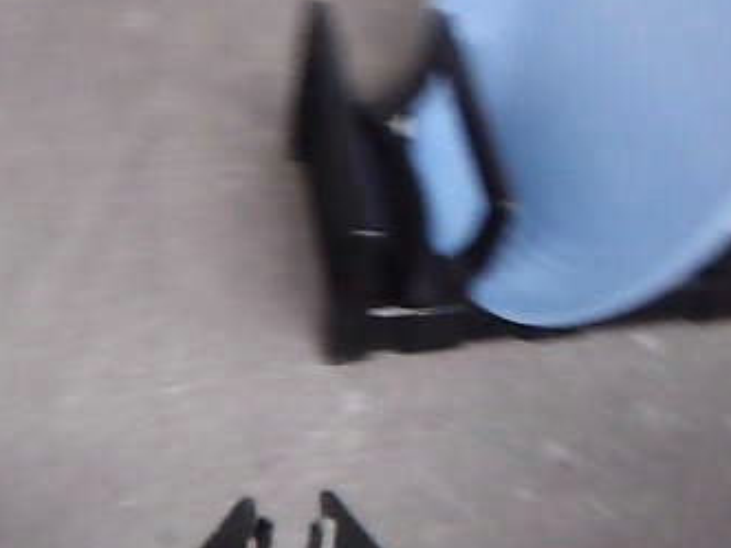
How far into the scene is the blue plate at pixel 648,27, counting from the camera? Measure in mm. around 366 millimeters
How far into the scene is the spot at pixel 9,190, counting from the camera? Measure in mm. around 418 millimeters
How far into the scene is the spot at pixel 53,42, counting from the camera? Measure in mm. around 475 millimeters
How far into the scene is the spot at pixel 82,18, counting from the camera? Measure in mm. around 487 millimeters
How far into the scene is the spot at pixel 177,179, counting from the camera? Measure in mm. around 434 millimeters
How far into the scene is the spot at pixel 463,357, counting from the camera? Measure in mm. around 399 millimeters
